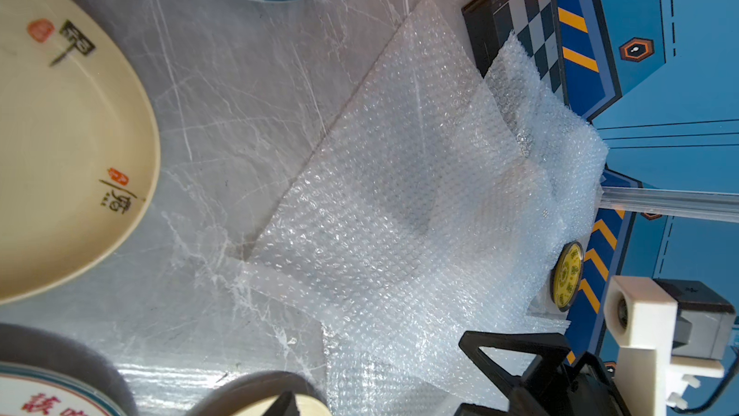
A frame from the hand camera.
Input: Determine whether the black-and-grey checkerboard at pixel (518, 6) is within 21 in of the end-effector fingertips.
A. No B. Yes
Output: B. Yes
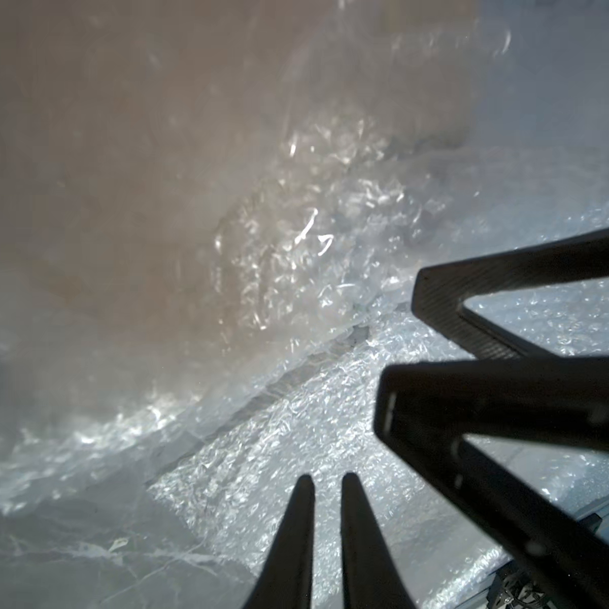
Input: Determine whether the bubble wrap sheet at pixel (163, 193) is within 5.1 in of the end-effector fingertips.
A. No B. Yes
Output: B. Yes
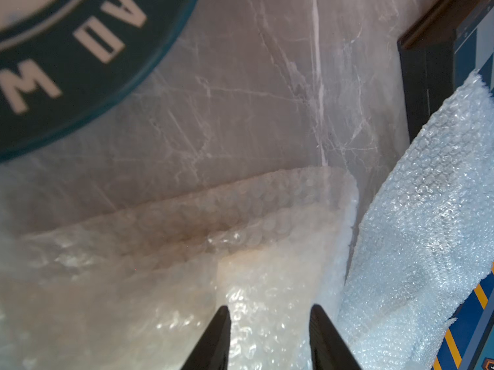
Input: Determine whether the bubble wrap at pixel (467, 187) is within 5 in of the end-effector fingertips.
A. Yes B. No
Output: B. No
